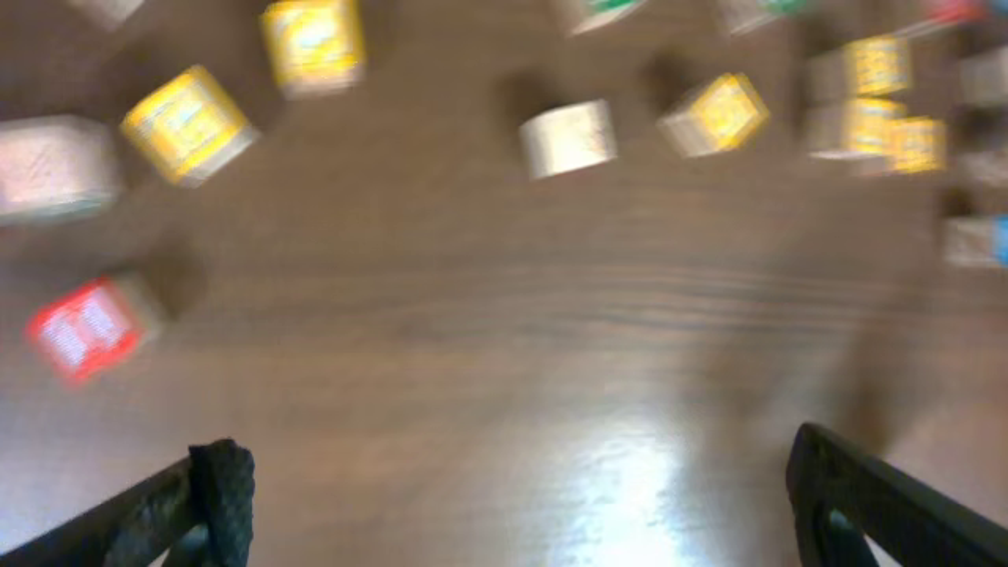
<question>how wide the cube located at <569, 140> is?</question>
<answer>3.1 cm</answer>
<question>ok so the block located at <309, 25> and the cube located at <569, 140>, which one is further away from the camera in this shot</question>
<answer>the cube</answer>
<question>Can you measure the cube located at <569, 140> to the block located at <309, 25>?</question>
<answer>13.0 cm</answer>
